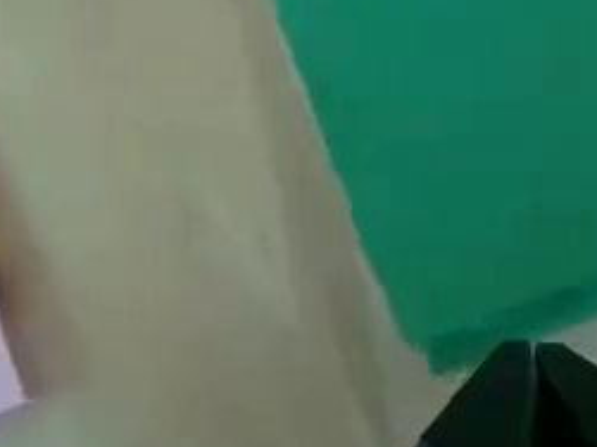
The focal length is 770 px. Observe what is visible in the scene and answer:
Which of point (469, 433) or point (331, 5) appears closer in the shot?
point (469, 433)

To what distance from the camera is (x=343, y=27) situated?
12.4 centimetres

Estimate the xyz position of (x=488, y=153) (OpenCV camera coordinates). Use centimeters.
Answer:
(2.9, -1.1, 11.8)

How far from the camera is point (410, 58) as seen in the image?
4.78 inches

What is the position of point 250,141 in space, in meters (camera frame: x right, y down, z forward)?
(-0.007, -0.013, 0.127)

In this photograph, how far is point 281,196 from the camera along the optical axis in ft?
0.411

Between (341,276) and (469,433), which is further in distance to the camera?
(341,276)

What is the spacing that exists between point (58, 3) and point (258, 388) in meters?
0.069

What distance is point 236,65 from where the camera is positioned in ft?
0.420

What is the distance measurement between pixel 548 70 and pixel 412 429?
59 millimetres

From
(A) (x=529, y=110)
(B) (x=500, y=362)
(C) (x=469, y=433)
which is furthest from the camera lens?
(A) (x=529, y=110)

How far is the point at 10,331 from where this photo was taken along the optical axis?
0.135m

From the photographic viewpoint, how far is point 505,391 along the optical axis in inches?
3.35

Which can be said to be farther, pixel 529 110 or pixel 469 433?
pixel 529 110

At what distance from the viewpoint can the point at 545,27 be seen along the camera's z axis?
116 millimetres

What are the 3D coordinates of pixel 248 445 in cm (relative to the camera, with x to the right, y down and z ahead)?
(-0.7, 3.5, 12.4)

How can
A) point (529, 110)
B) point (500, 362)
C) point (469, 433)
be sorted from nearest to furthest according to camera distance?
point (469, 433) < point (500, 362) < point (529, 110)

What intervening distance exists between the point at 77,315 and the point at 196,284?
2.0cm

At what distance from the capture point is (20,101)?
136mm

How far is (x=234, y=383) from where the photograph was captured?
12.5 centimetres

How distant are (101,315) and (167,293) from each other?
0.037ft
